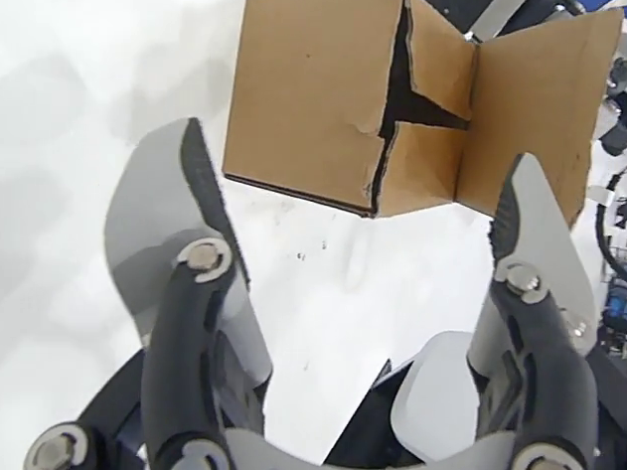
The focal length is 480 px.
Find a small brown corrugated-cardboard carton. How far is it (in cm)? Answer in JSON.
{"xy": [366, 104], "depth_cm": 17.0}
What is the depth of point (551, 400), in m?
0.07
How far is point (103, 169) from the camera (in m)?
0.17
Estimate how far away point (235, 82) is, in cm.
20.9
